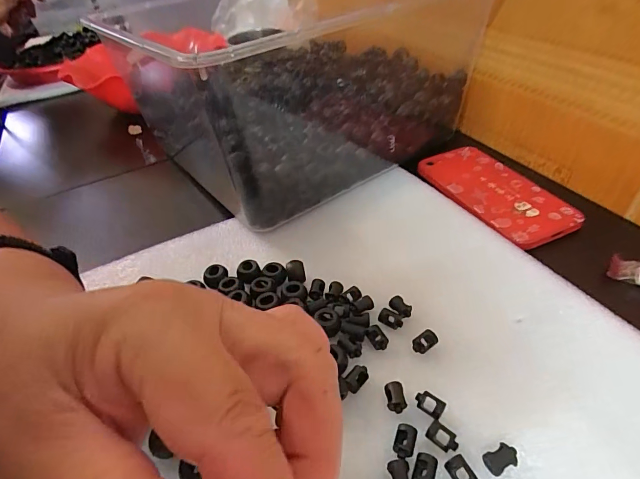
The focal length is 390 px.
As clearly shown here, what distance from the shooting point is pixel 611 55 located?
0.945 feet

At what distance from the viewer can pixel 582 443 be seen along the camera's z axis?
0.186 metres

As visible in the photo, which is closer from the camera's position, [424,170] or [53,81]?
[424,170]

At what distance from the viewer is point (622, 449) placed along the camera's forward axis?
18.3 centimetres

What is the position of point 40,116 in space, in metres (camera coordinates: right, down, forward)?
(-0.485, -0.214, 0.673)

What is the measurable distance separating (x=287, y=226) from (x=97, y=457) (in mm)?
249

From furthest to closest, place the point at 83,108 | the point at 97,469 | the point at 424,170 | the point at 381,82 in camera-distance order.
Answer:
1. the point at 83,108
2. the point at 381,82
3. the point at 424,170
4. the point at 97,469

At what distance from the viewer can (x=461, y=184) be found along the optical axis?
1.159ft

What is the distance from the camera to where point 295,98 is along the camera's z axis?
1.349 feet

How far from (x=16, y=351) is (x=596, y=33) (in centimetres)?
39.7

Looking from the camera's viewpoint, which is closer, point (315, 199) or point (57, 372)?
point (57, 372)

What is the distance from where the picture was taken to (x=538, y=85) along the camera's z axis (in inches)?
13.75

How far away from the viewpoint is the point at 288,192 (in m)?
0.314

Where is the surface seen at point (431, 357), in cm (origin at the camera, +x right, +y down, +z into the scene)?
(6.5, 6.9, 22.5)

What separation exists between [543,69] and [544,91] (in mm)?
19

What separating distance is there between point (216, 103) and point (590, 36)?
32.9 centimetres

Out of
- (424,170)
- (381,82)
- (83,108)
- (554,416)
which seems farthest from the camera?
(83,108)

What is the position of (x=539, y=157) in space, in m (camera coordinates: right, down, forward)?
(0.209, -0.078, 0.369)

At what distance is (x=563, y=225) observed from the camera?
0.303 meters

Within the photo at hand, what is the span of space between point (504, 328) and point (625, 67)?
21.4cm

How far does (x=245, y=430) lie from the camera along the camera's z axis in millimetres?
89

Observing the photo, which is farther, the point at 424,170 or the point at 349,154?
the point at 424,170

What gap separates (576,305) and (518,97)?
0.219 metres
